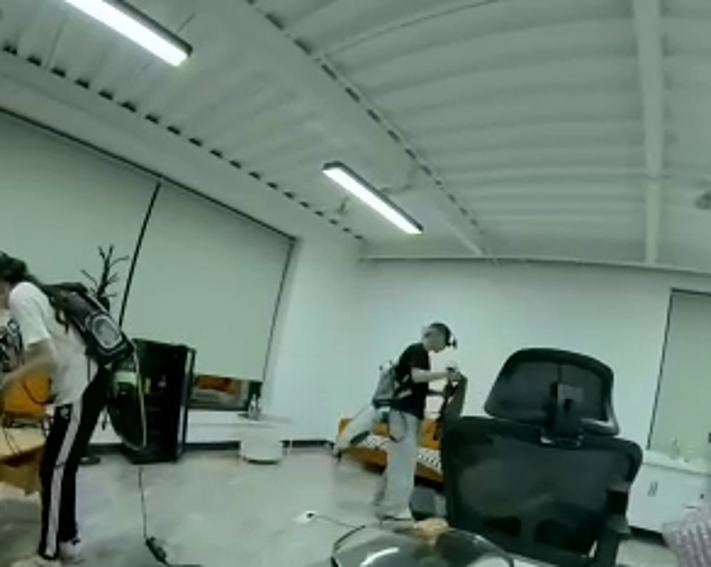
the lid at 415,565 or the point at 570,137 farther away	the point at 570,137
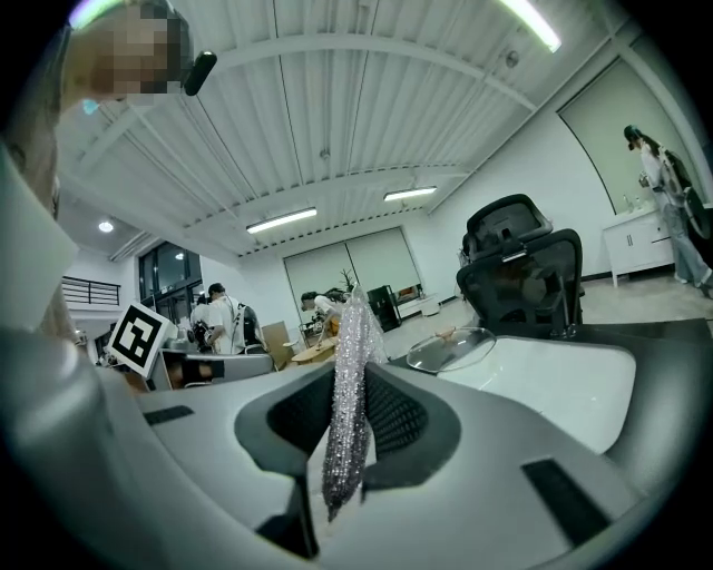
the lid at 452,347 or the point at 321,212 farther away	the point at 321,212
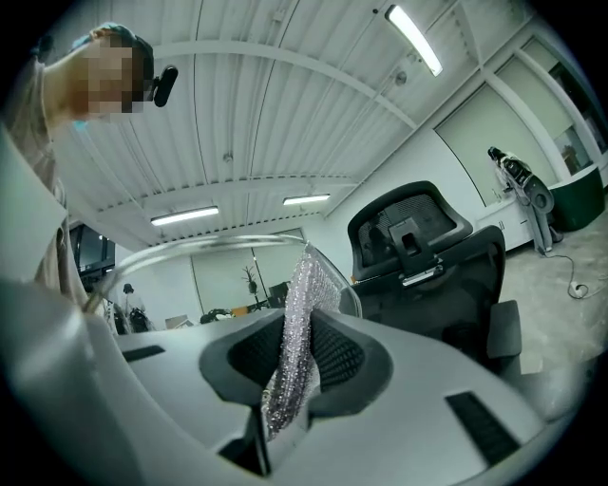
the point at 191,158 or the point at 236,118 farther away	the point at 191,158
